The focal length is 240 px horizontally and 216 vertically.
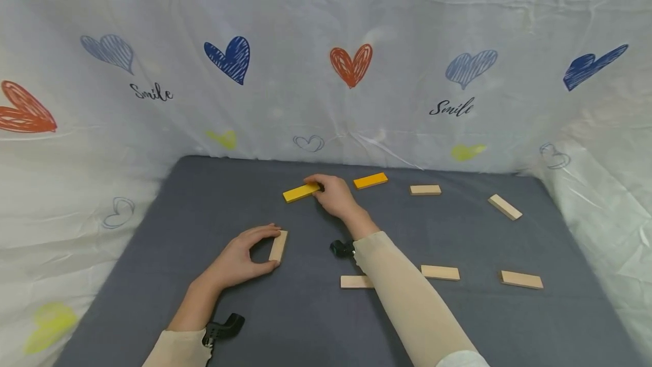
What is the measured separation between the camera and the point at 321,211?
0.599 metres

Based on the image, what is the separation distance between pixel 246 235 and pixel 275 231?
6.0cm

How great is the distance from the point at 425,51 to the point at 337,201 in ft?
1.103

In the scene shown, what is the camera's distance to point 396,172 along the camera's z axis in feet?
2.156

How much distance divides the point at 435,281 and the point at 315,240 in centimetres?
26.4

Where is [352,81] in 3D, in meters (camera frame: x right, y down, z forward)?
(0.049, -0.205, 0.440)

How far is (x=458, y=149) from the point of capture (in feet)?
1.909

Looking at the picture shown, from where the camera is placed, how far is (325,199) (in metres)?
0.533

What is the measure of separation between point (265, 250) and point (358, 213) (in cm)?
21.1

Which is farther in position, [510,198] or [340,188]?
[510,198]

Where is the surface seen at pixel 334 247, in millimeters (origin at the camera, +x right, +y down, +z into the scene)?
(17, 149, 513)

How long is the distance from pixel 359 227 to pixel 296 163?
30.3 centimetres

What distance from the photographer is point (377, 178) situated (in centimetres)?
63.1

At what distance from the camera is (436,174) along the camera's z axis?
0.644 m

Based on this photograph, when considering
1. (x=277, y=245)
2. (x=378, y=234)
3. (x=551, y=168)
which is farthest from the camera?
(x=551, y=168)

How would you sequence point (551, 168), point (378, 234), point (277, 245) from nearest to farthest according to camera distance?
point (378, 234)
point (277, 245)
point (551, 168)

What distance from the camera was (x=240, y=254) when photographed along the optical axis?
0.457 meters

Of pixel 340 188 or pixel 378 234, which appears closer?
pixel 378 234

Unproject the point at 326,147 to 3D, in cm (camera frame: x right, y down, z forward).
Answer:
(0.1, -10.0, 61.5)

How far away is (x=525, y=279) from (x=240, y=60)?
0.701m

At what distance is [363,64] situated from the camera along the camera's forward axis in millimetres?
417

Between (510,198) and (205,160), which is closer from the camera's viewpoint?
(510,198)

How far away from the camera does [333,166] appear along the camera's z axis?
0.690 metres
